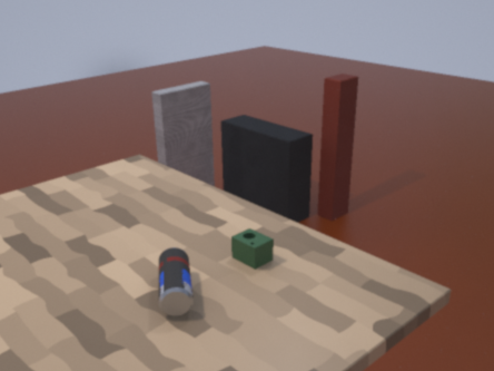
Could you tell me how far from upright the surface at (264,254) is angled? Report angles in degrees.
0
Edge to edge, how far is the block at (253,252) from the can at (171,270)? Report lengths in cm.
9
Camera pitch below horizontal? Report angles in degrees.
23
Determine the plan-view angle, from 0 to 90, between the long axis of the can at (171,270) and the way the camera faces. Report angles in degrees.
8
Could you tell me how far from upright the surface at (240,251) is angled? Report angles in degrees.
0
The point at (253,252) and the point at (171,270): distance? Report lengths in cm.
16
